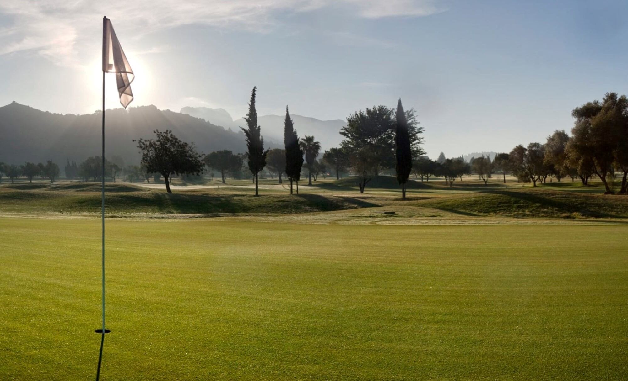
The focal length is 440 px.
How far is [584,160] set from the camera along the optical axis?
6788 cm

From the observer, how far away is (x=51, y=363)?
24.4ft

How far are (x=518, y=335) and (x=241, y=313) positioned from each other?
231 inches

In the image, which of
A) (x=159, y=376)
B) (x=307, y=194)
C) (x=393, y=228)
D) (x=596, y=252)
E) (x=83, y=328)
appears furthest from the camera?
(x=307, y=194)

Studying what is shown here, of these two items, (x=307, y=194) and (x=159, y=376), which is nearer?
(x=159, y=376)

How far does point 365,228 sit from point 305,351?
89.7 feet

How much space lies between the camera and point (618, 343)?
27.9ft

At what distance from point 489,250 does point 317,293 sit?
10.9 m

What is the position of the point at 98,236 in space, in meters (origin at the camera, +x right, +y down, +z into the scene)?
(-11.80, 2.51, 24.08)

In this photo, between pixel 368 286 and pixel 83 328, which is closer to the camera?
pixel 83 328

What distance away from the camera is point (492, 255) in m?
18.2

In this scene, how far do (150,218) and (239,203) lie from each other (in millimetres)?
19773

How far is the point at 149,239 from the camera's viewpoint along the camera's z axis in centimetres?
2408

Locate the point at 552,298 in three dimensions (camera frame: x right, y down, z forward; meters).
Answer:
(6.20, 2.81, 11.41)

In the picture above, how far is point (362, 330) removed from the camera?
356 inches

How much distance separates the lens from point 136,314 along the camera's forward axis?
9.88 metres

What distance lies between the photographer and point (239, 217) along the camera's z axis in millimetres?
48062

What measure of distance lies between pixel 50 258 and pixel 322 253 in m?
10.3

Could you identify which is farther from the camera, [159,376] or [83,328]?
[83,328]

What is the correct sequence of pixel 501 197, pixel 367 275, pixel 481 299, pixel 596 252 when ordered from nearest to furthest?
1. pixel 481 299
2. pixel 367 275
3. pixel 596 252
4. pixel 501 197

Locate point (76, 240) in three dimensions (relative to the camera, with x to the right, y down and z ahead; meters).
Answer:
(-11.86, 2.49, 21.94)

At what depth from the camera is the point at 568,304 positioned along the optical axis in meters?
10.9

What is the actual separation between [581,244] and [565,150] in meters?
56.9
